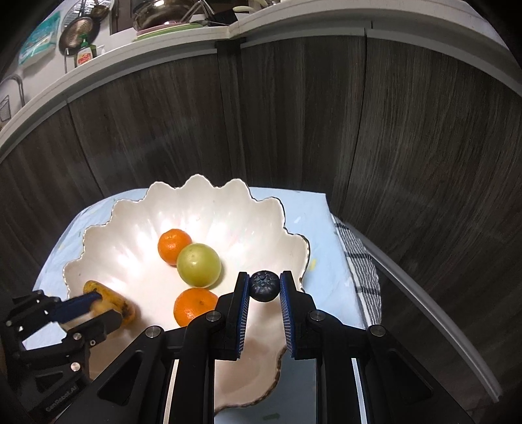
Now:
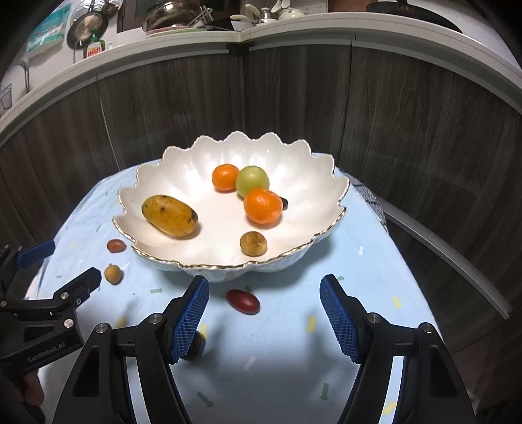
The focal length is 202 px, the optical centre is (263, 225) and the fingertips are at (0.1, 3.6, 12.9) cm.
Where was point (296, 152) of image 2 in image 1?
[267, 215]
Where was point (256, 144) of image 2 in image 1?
[221, 194]
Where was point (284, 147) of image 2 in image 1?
[253, 205]
